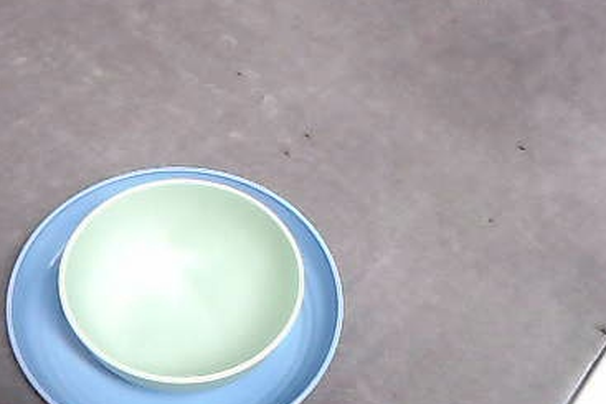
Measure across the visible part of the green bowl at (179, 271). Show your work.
Physical size: about 14.4 cm
Edge pixels: (60, 282), (303, 282)
Apparent size = 303 - 60 = 243 px
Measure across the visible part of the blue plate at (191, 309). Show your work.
Physical size: about 20.4 cm
Edge pixels: (7, 309), (342, 309)
Apparent size = 342 - 7 = 335 px
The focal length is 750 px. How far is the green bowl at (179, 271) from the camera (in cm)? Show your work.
Distance from the camera = focal length * physical size / apparent size = 750 * 14.4 / 243 = 44.4 cm
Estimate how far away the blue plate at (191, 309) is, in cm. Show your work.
Distance from the camera = focal length * physical size / apparent size = 750 * 20.4 / 335 = 45.7 cm
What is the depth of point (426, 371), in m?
0.466
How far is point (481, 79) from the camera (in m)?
0.614
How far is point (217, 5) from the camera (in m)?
0.636
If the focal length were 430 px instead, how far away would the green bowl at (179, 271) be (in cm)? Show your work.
Distance from the camera = focal length * physical size / apparent size = 430 * 14.4 / 243 = 25.5 cm
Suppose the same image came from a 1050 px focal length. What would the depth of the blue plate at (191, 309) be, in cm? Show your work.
Distance from the camera = focal length * physical size / apparent size = 1050 * 20.4 / 335 = 63.9 cm
